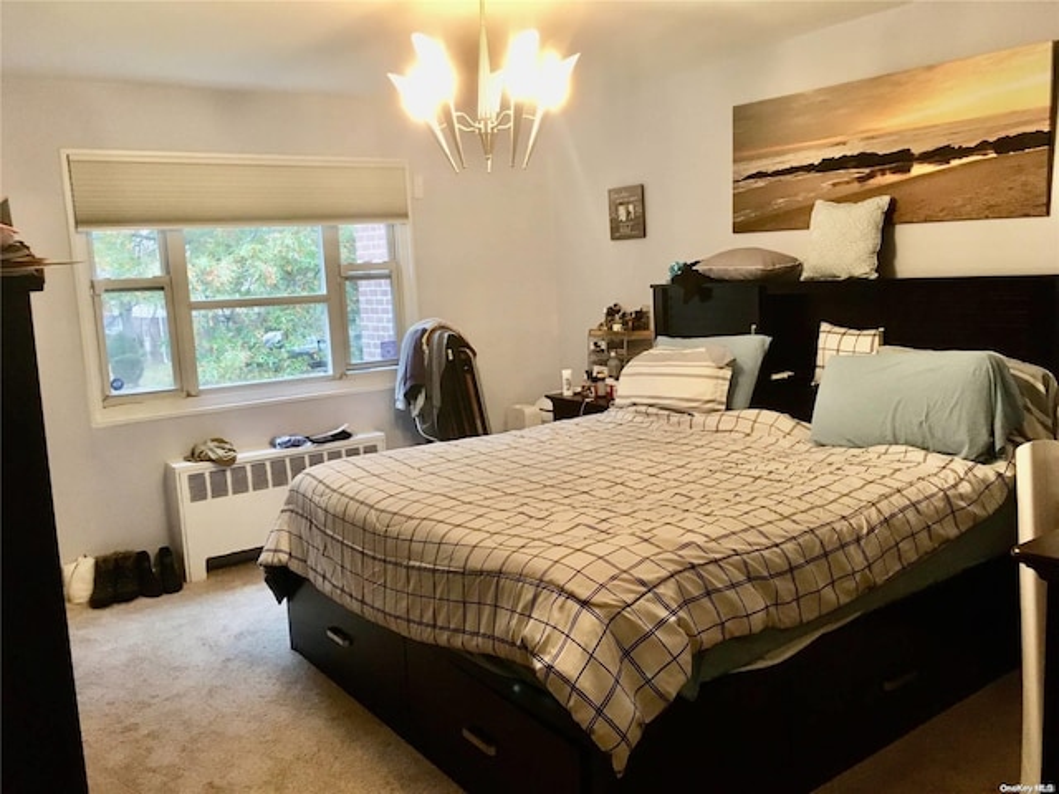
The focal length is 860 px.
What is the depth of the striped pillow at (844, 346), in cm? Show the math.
Endpoints: (816, 343), (883, 343)
Real size ≈ 26.9 cm
Size in the image = 883 − 816 = 67 px
Distance = focal length × real size ÷ size in the image = 860 × 26.9 ÷ 67 = 345.3 cm
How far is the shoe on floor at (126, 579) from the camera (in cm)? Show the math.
Endpoints: (125, 550), (127, 601)
Real size ≈ 23.4 cm
Size in the image = √((127 − 125)² + (601 − 550)²) = 51 px
Distance = focal length × real size ÷ size in the image = 860 × 23.4 ÷ 51 = 394.6 cm
